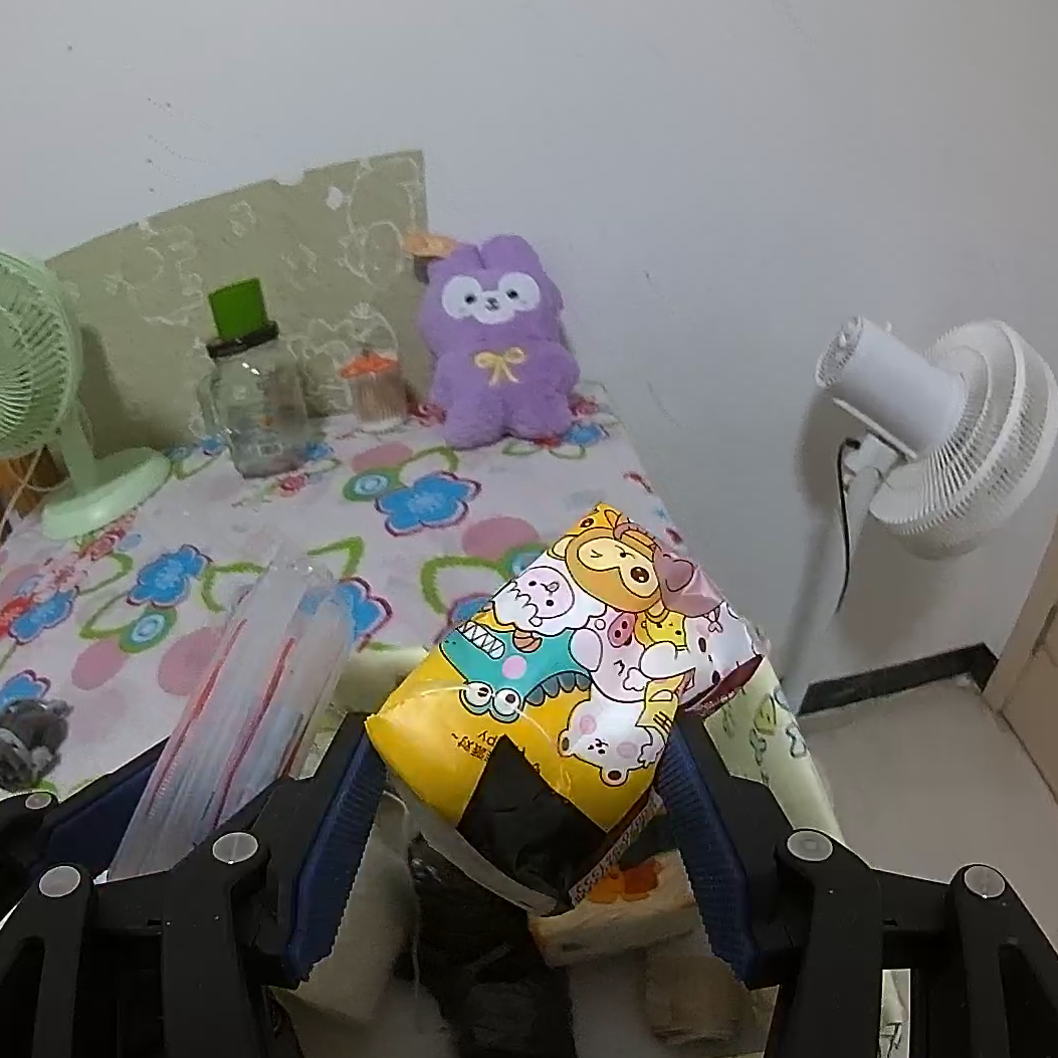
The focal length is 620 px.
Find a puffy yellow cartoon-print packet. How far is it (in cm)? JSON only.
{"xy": [529, 731], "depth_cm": 10.4}
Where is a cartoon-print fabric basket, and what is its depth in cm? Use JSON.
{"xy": [753, 726], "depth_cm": 18.1}
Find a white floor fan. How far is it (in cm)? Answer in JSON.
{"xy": [959, 441], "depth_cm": 50.2}
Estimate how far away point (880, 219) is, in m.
0.572
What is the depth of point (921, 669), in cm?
108.7
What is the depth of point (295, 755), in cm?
13.1
